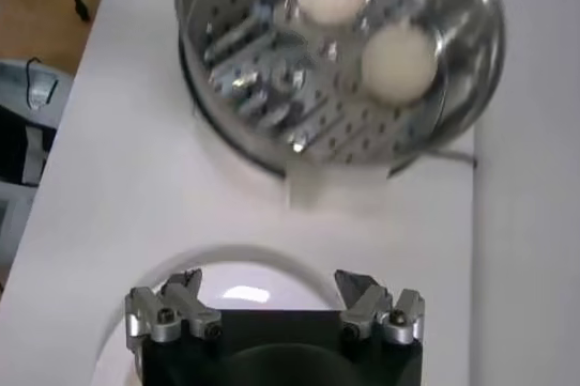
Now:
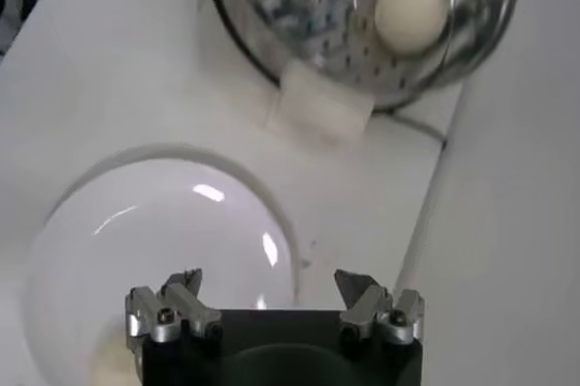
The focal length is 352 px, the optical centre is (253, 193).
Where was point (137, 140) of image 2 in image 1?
[167, 255]
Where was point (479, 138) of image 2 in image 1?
[516, 153]
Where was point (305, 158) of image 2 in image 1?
[337, 224]
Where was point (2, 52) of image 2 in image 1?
[35, 185]
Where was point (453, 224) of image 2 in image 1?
[519, 253]
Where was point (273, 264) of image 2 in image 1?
hidden
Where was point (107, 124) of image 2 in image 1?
[135, 248]
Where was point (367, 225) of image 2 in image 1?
[423, 275]
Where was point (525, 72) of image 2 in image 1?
[543, 74]
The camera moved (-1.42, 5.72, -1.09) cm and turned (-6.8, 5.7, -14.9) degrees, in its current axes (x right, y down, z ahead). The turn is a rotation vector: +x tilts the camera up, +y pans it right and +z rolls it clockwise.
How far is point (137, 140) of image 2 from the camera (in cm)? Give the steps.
In image 1: (167, 255)
Lens distortion: small
Corrected for the turn = (167, 255) rotated by (6.8, -5.7, 14.9) degrees = (122, 185)
Shift in y = 185 - 140 = 45 px
Pixels from centre = 185 - 193 = -8 px
Depth = (focal length * move down - pixels from centre * move ahead) / shift = (352 * 5.72 - (-8) * (-1.09)) / 45 = (2013.44 - 8.72) / 45 = 2004.72 / 45 = 44.5 cm
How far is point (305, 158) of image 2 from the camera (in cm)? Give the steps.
In image 1: (337, 224)
Lens distortion: small
Corrected for the turn = (337, 224) rotated by (6.8, -5.7, 14.9) degrees = (296, 198)
Shift in y = 198 - 158 = 40 px
Pixels from centre = 198 - 193 = 5 px
Depth = (focal length * move down - pixels from centre * move ahead) / shift = (352 * 5.72 - 5 * (-1.09)) / 40 = (2013.44 - (-5.45)) / 40 = 2018.89 / 40 = 50.5 cm
